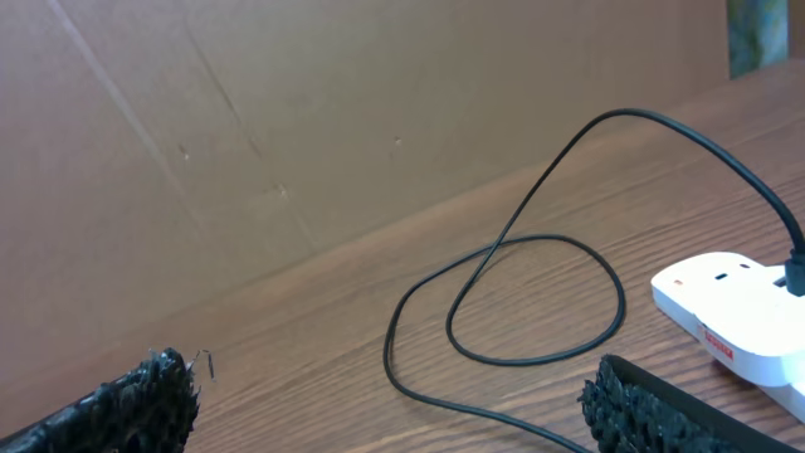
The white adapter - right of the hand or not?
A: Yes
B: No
A
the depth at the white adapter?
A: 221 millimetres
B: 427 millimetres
A
